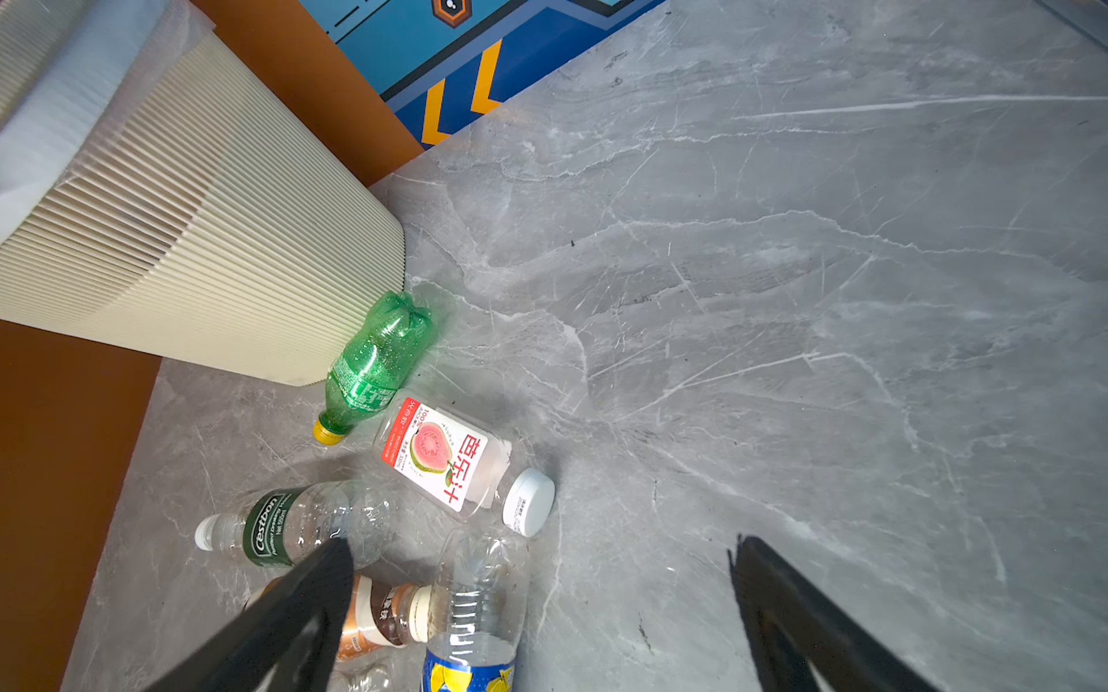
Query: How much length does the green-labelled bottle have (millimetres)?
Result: 161 millimeters
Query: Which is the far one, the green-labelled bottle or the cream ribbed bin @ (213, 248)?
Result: the green-labelled bottle
